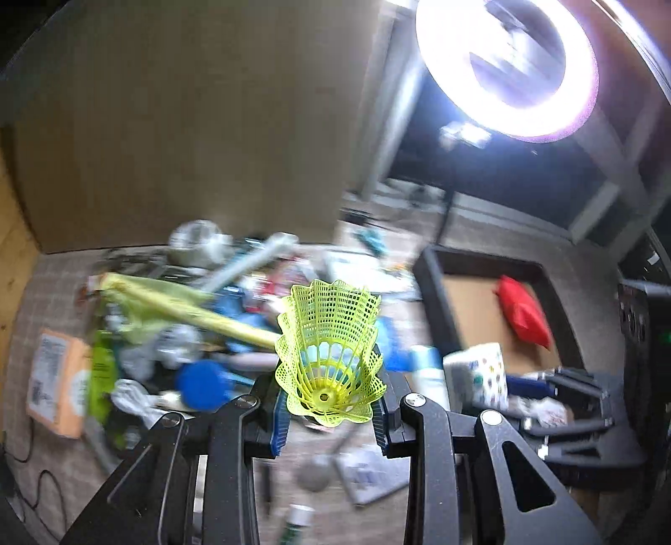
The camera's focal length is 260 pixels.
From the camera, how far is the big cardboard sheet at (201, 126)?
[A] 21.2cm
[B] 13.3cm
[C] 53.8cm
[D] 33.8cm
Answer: A
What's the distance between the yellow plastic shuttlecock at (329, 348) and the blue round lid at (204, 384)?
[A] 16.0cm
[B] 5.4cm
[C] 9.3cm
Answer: A
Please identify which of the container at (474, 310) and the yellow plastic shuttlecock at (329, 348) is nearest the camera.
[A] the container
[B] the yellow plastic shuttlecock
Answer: B
